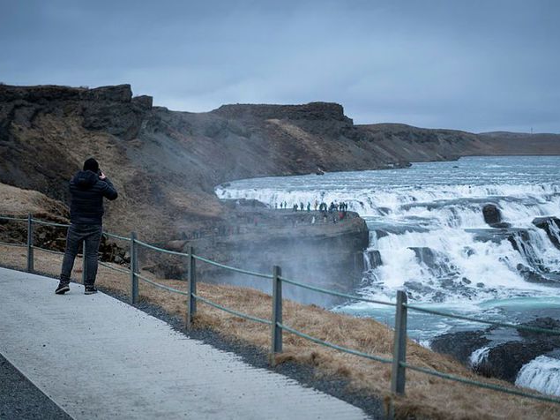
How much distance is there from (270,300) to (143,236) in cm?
2292

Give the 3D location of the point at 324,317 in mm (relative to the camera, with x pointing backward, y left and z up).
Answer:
(-13119, -794, -1929)

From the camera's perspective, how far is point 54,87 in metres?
58.5

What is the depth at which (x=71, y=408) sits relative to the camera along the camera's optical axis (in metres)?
6.27

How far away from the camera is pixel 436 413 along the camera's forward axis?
602 centimetres

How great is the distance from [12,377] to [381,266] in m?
26.6

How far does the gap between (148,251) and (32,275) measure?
16.9 meters

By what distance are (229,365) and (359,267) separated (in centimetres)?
2547

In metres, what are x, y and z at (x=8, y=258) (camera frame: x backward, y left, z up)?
(-17.35, 6.44, -1.14)

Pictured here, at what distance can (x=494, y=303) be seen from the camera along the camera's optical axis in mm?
25827

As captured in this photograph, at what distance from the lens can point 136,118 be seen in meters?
59.1

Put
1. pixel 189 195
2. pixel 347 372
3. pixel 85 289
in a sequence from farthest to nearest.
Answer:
pixel 189 195 > pixel 85 289 > pixel 347 372

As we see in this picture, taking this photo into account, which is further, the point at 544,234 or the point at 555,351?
the point at 544,234

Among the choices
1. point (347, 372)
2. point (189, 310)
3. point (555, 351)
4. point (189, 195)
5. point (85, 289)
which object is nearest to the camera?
point (347, 372)

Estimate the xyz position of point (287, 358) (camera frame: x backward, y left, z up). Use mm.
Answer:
(-7816, -85, -1593)

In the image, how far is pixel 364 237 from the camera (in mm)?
34561

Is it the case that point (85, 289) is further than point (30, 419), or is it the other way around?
point (85, 289)

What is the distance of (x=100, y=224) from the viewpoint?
11.7 m

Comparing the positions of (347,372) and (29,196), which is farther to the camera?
(29,196)

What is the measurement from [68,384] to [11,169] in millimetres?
37413

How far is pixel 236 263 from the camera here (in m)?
30.9

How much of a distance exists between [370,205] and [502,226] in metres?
9.09

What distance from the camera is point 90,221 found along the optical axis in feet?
37.1
